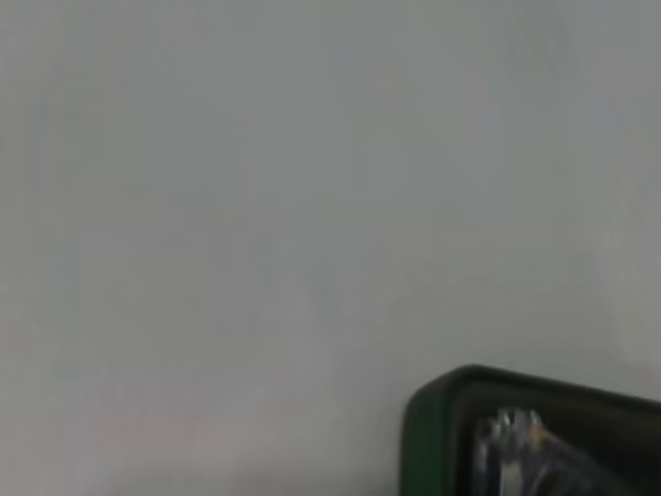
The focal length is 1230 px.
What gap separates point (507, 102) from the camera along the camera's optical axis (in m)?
0.252

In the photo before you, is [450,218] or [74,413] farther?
[450,218]

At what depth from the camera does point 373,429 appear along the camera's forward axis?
0.214 meters

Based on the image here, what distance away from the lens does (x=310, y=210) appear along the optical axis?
0.222 meters

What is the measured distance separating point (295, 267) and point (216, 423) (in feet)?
0.105

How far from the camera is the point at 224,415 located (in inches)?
7.98

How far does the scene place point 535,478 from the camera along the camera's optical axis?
0.204m

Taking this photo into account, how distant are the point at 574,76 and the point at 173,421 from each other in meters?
0.121

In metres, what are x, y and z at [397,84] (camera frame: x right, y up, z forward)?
(0.013, 0.032, 0.241)

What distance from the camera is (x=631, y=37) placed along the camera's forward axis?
0.906 feet

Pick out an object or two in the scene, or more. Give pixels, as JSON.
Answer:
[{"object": "open green glasses case", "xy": [564, 403]}]

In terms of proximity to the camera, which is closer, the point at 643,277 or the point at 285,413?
the point at 285,413

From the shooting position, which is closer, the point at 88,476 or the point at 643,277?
the point at 88,476

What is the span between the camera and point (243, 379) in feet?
0.676

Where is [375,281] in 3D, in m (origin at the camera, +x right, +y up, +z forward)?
(0.008, -0.006, 0.224)

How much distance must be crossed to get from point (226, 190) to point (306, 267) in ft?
0.064

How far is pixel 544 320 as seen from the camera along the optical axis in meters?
0.239

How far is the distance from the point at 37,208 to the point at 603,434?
10.4cm
